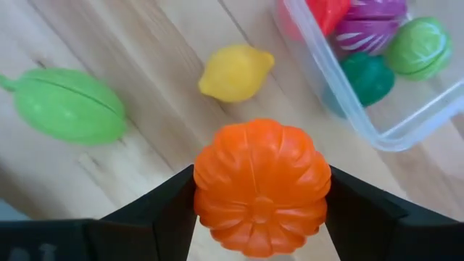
(1) In a depth visualization where nearer surfaces are drawn brighter, which would appear darker, the orange toy pumpkin or the green fruit seen at x=68, y=105?
Solution: the green fruit
(2) From the viewpoint of someone looking back toward the camera, is the purple onion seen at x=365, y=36 on their right or left?
Solution: left
(3) Stretching a string straight from the camera to each, which of the orange toy pumpkin or the green fruit seen at x=68, y=105 needs more string?
Solution: the green fruit
(4) If this photo were rotated 180 degrees, which would then sit nearer the top edge, the orange toy pumpkin or the green fruit seen at x=68, y=105?
Solution: the orange toy pumpkin
(5) If the wrist camera were aimed at the green fruit seen at x=68, y=105, which way should it pan to aim at the purple onion, left or right?
Solution: right
(6) If a gripper meant to grasp the leftmost of the orange toy pumpkin or the green fruit seen at x=68, y=105 in the image slipped onto the other one, which did it end up grasping?
Solution: the orange toy pumpkin
